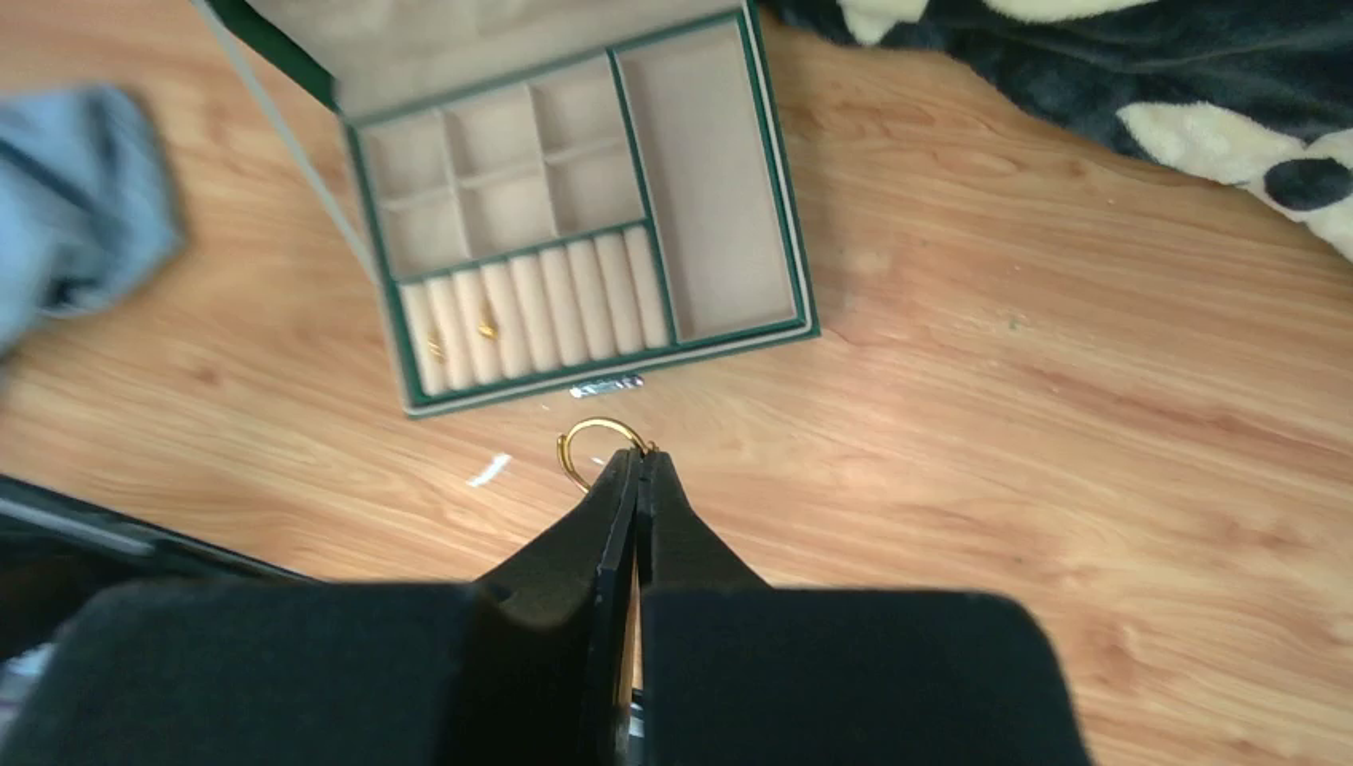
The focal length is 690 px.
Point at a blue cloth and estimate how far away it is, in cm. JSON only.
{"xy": [91, 230], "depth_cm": 42.5}
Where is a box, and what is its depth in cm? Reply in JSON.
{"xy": [579, 248], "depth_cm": 35.8}
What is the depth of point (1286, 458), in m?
0.368
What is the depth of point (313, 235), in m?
0.440
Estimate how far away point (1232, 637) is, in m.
0.381
